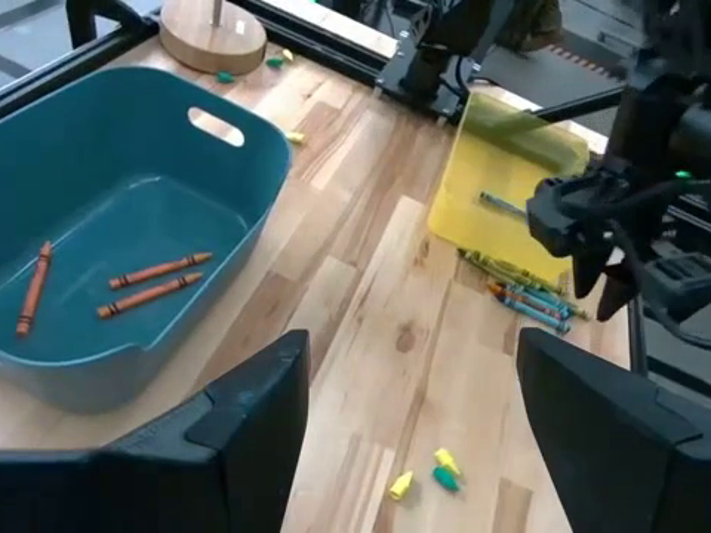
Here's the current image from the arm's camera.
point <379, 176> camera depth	61.9 centimeters
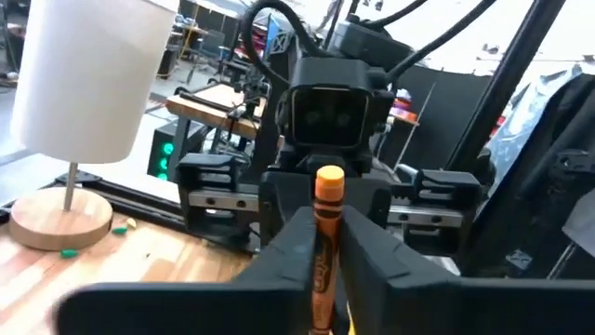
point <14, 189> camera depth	187.5 centimeters
